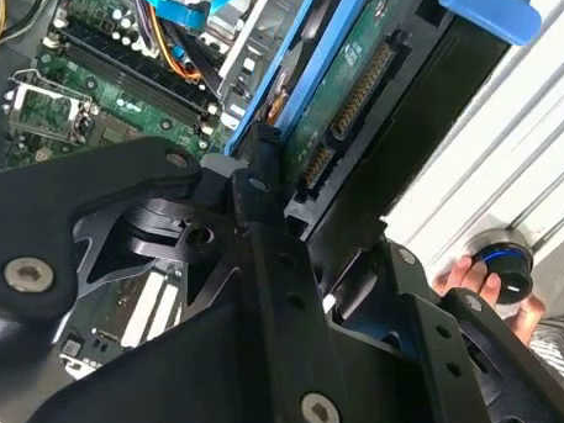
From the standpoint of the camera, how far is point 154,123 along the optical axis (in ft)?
1.488

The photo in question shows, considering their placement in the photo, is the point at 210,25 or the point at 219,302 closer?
the point at 219,302

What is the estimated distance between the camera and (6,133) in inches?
18.32

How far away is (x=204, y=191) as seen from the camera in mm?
116

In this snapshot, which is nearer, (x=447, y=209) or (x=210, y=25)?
(x=210, y=25)

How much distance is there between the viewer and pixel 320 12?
0.166 m

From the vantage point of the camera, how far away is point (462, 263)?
51.4cm

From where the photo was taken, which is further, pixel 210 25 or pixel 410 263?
pixel 210 25

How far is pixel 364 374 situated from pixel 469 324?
4.2 centimetres

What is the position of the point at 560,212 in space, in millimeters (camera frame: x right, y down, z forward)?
(285, 1, 503)

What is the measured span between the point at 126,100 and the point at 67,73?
0.056 m

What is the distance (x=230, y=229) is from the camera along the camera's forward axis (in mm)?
109

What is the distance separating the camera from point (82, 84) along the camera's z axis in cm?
43.6

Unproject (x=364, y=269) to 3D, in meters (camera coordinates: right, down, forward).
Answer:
(0.021, 0.015, 0.128)

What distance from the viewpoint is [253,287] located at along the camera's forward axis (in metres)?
0.081

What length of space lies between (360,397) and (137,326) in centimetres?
43.3

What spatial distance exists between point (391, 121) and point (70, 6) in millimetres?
381

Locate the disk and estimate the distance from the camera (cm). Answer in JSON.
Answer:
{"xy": [367, 68], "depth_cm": 11.3}
